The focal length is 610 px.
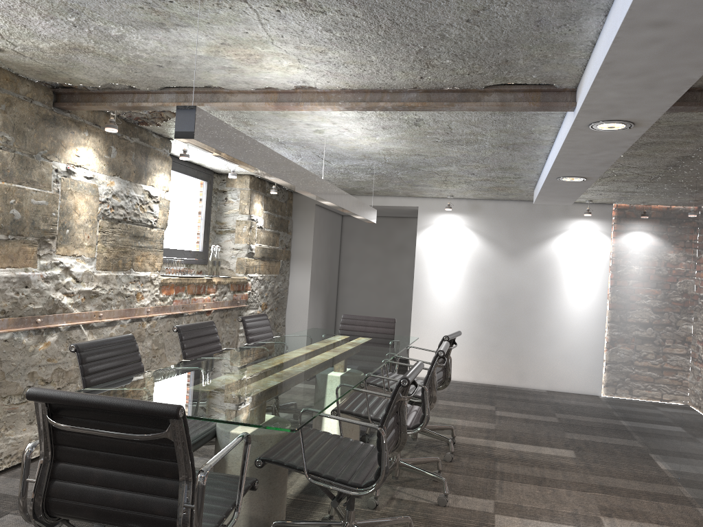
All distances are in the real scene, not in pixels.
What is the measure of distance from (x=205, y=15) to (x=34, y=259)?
1.91 metres

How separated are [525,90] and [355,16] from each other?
109cm

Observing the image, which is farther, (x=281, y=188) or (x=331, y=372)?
(x=281, y=188)

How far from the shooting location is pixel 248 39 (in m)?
2.52

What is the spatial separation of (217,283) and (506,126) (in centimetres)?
311

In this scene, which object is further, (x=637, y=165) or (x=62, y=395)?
(x=637, y=165)

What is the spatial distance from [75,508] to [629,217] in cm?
552

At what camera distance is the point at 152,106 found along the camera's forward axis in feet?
11.1

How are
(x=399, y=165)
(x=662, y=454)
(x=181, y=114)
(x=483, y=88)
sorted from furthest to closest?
(x=399, y=165), (x=662, y=454), (x=483, y=88), (x=181, y=114)

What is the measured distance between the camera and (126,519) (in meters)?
1.73

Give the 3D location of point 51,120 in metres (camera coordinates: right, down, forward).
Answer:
(-1.72, -0.82, 3.50)

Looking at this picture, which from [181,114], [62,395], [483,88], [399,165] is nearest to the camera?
[62,395]

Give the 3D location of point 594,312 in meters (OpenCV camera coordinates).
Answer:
(2.73, 0.55, 6.82)

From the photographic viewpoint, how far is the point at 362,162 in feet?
17.1

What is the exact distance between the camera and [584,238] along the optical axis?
6.86m

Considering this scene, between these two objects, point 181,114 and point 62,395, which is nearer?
point 62,395

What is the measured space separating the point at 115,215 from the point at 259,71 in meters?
1.76

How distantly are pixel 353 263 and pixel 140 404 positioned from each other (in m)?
7.28

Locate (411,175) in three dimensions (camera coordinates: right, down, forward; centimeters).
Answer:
(56, -83, 572)

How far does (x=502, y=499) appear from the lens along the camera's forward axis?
133 inches

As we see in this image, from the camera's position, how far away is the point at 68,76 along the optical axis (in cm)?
322

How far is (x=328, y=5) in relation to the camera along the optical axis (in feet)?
7.04

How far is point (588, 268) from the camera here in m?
6.85
